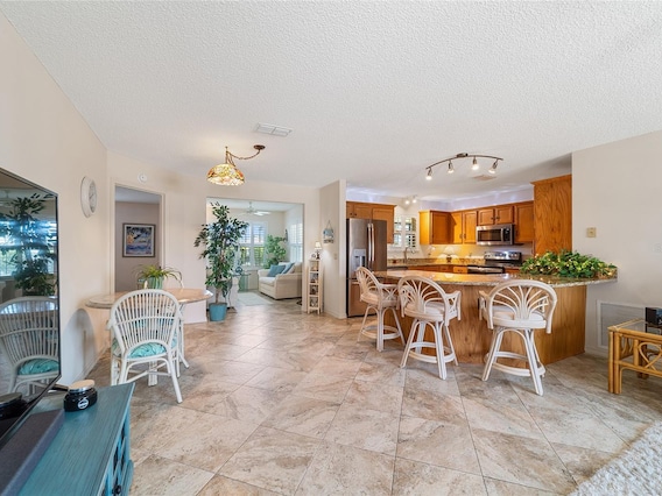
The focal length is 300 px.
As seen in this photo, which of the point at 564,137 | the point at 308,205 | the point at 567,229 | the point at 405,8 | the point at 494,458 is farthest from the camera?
the point at 308,205

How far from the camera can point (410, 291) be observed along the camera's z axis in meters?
3.19

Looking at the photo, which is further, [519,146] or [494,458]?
[519,146]

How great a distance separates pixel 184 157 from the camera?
4072 mm

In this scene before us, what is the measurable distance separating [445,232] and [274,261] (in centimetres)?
478

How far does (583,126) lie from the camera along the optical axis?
3.10m

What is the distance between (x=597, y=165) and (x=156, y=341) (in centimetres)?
503

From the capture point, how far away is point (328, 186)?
581 centimetres

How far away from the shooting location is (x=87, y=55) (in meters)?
1.92

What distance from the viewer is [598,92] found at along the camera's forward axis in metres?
2.45

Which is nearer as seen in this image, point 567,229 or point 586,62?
point 586,62

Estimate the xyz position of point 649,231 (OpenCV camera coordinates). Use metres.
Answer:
(3.35, -0.18, 3.28)

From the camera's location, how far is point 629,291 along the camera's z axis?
3.41 meters

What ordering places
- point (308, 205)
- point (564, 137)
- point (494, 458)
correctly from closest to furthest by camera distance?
point (494, 458) < point (564, 137) < point (308, 205)

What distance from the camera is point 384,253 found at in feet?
19.6

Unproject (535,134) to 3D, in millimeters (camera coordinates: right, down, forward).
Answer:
(2183, -1218, 3306)

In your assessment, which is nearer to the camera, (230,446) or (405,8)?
(405,8)

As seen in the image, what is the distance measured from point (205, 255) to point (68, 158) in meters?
2.77

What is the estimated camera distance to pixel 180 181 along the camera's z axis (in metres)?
4.92

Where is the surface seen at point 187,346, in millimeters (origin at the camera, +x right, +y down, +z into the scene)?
(-1863, 1268, 3862)

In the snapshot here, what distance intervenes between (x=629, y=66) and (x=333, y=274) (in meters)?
4.44

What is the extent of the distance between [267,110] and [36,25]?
1484mm

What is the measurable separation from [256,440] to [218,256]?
388 centimetres
